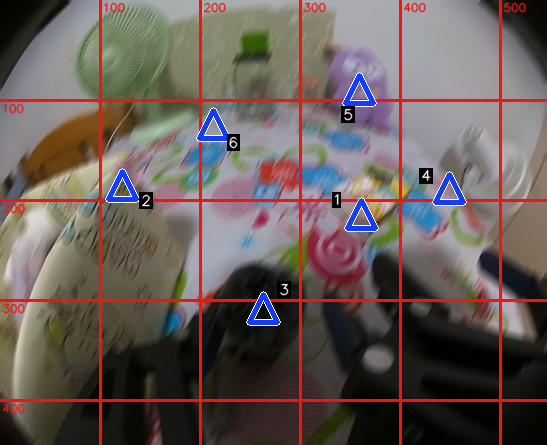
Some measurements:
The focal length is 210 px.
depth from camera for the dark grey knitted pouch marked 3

around 8.1 cm

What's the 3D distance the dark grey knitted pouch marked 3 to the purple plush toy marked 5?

around 44.1 cm

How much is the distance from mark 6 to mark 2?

around 35.5 cm

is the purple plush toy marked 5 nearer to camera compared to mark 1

no

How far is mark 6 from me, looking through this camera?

around 36.8 cm

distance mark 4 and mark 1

around 21.9 cm

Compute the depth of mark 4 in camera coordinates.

around 23.6 cm

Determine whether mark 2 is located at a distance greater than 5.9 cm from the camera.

yes

